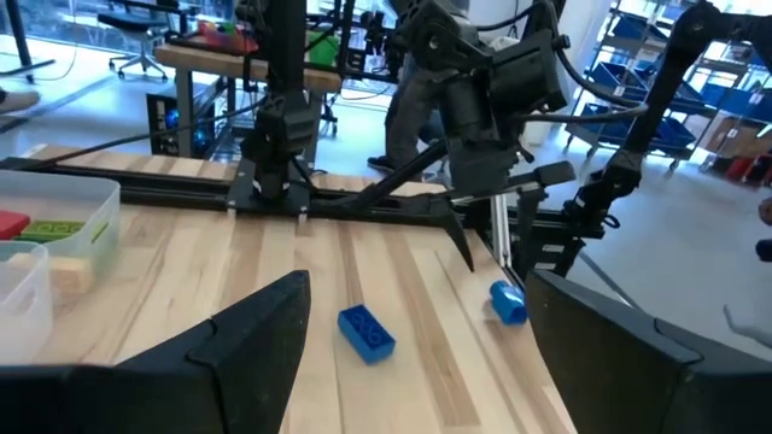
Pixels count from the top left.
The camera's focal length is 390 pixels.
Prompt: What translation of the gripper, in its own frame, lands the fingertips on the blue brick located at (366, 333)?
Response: 3.5 centimeters left, 19.6 centimeters down, 24.8 centimeters forward

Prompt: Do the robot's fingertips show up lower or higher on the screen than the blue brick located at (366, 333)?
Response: Higher

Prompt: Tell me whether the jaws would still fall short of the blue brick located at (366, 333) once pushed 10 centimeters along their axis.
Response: Yes

